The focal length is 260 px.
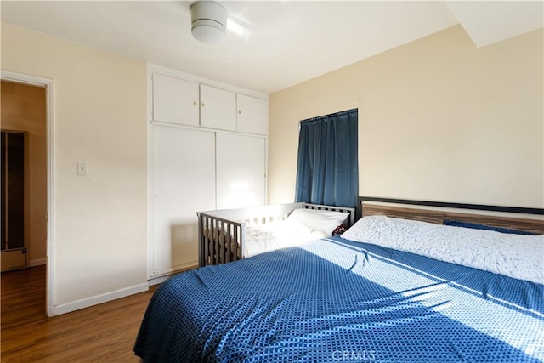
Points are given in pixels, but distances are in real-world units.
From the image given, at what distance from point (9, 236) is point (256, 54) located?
3.68 meters

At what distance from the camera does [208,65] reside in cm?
275

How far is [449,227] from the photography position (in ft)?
6.10

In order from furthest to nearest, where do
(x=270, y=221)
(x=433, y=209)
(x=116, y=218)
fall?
1. (x=270, y=221)
2. (x=116, y=218)
3. (x=433, y=209)

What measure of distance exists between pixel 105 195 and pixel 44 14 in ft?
4.89

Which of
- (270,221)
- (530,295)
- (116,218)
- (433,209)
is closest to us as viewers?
(530,295)

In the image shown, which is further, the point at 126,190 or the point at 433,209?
the point at 126,190

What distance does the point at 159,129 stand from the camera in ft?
9.29

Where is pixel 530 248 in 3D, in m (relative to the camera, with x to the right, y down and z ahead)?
(1.46, 0.38, 1.45)

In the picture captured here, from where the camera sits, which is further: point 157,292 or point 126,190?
point 126,190

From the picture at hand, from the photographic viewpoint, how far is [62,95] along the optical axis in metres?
2.26

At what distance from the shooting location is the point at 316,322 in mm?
1023

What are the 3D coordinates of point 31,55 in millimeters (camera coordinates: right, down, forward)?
(-1993, -1040, 2125)

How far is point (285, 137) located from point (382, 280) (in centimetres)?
245

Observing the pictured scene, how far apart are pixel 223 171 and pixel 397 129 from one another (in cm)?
207

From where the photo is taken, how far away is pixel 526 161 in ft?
5.72

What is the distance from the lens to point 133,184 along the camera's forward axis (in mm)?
2635

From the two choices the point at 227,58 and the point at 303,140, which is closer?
the point at 227,58

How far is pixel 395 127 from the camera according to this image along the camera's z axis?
2412 millimetres

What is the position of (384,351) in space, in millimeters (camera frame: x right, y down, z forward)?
(378, 570, 862)

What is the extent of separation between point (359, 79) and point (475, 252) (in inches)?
74.0

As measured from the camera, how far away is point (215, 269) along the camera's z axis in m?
1.62

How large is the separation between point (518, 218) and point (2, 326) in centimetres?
391
